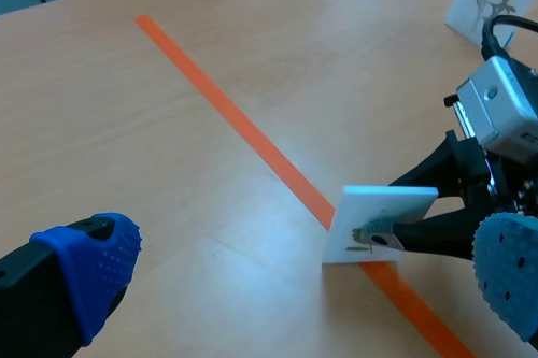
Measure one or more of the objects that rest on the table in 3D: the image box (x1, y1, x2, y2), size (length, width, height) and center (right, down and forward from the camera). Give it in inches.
- white card holder: [323, 186, 438, 263]; [2.3, 0.9, 3.6]; [2.8, 1.7, 11.3] in

